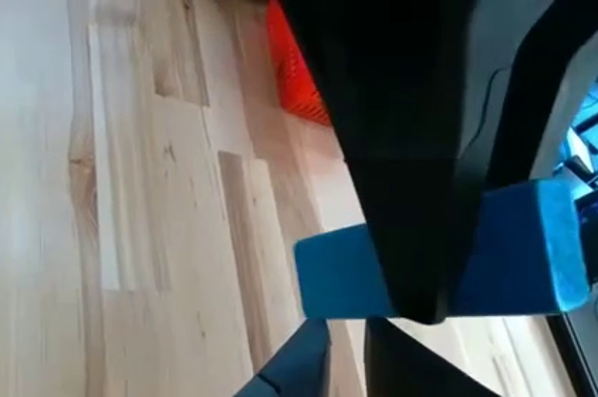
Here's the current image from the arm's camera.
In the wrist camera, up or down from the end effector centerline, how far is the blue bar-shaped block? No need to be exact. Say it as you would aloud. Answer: eighteen millimetres up
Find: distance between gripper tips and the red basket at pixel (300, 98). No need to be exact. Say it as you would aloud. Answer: three hundred thirty-five millimetres
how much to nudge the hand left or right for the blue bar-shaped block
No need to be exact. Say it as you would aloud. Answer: thirty-four millimetres to the right
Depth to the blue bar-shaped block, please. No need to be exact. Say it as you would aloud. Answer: ninety-four millimetres
